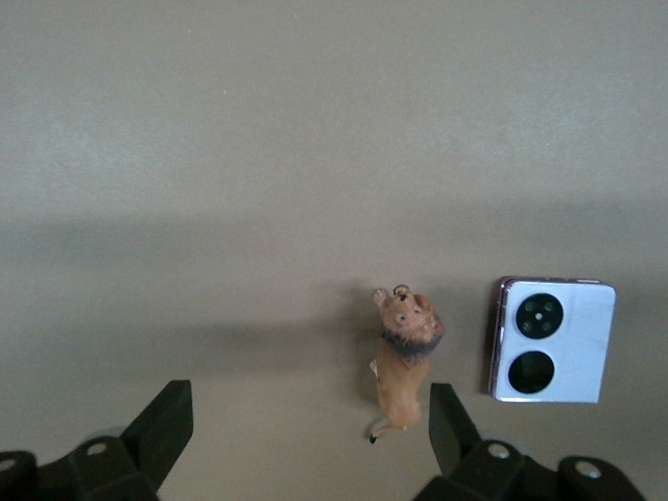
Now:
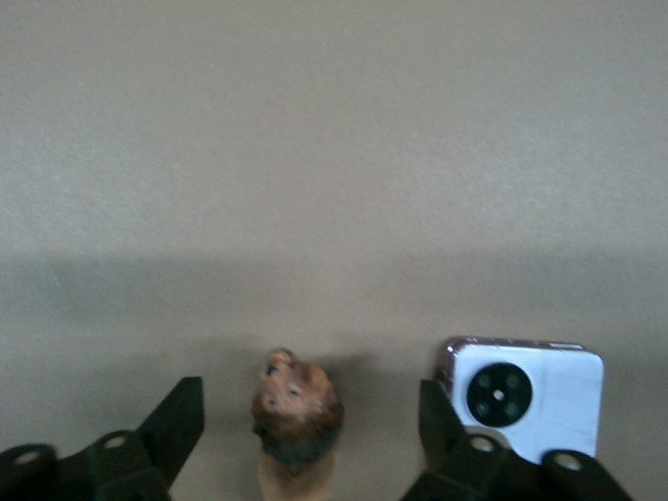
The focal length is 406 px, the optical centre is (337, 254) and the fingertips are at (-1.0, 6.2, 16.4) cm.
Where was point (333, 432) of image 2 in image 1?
[439, 337]
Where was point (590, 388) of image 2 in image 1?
[605, 310]
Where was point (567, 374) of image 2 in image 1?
[588, 300]
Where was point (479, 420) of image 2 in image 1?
[524, 333]
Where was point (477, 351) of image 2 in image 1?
[523, 285]
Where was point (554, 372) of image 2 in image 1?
[579, 299]
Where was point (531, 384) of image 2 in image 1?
[562, 308]
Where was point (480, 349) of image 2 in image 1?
[526, 284]
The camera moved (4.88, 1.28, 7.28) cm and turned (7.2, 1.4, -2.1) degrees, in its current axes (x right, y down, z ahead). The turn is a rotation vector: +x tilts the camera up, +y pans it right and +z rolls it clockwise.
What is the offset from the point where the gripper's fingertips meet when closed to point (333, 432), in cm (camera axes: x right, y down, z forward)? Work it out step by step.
In image 1: (439, 337)
Lens distortion: small
With the camera's turn undone = (439, 337) rotated by (-7.2, -1.4, 2.1) degrees = (428, 395)
Parallax in x = 428 - 333 = 95 px
Pixels from centre = 428 - 337 = 91 px
Depth = (focal length × move right - pixels from centre × move ahead) / parallax = (406 × 4.88 - 91 × 7.28) / 95 = (1981.28 - 662.48) / 95 = 1318.8 / 95 = 13.9 cm
Right of the camera = (x - centre x) × depth / focal length = (333 - 337) × 13.9 / 406 = -0.1 cm
Down from the camera = (y - centre y) × depth / focal length = (432 - 254) × 13.9 / 406 = 6.1 cm
From the fingertips = (right, down, depth) - fingertips = (-0.1, 6.1, 13.9) - (-1.0, 6.2, 16.4) = (0.9, -0.1, -2.5) cm
Between the fingers? maybe
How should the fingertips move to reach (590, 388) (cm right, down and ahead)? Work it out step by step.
In image 1: (605, 310)
Lens distortion: small, but the parallax is too slight for a reliable depth
Estimated depth ≈ 19.1 cm
Right of the camera ≈ 12.1 cm
Down from the camera ≈ 6.4 cm
From the fingertips = (right, down, depth) - fingertips = (12.1, 6.4, 19.1) - (-1.0, 6.2, 16.4) = (13.1, 0.2, 2.7) cm
Between the fingers? no
